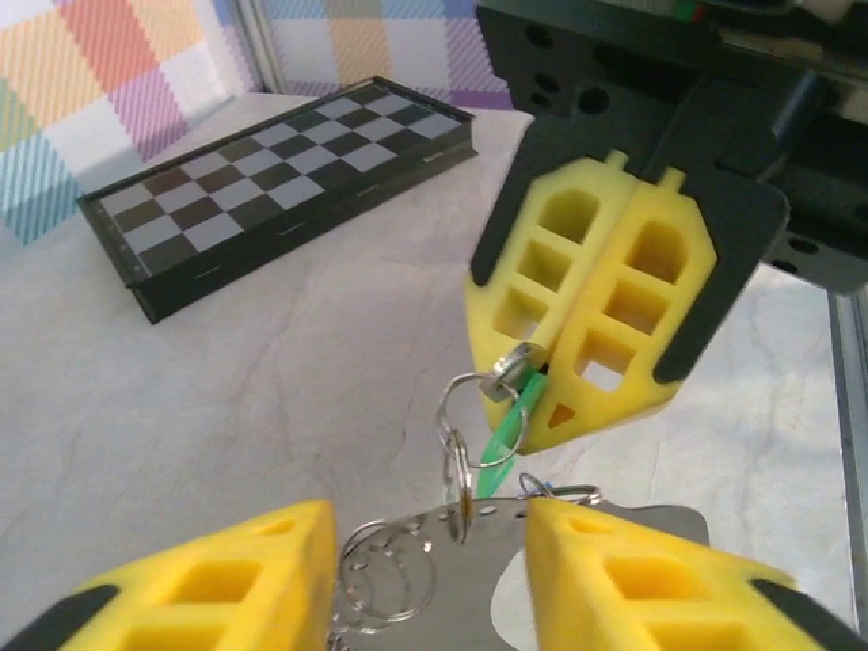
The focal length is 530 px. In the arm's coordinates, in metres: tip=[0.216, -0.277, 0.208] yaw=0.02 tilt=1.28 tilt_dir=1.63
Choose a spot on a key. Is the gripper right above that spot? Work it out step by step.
Key: at (514, 362)
Going straight down, the gripper lands: below the picture
Gap right in the picture ≈ 0.019 m
Gap up in the picture ≈ 0.035 m
Picture right, in the arm's axes = (cos(yaw), sin(yaw)) = (cos(0.02), sin(0.02)) = (1.000, 0.020)
Picture up, in the arm's axes = (-sin(yaw), cos(yaw)) = (-0.020, 1.000)
Move = gap right · picture right + gap up · picture up = 0.019 · (1.000, 0.020) + 0.035 · (-0.020, 1.000) = (0.018, 0.035) m
Goal = tip + move = (0.216, -0.277) + (0.018, 0.035) = (0.234, -0.242) m
Length of the move = √(0.018² + 0.035²) = 0.039 m
Lined up (within 0.02 m)? 0.039 ≥ 0.02, so no
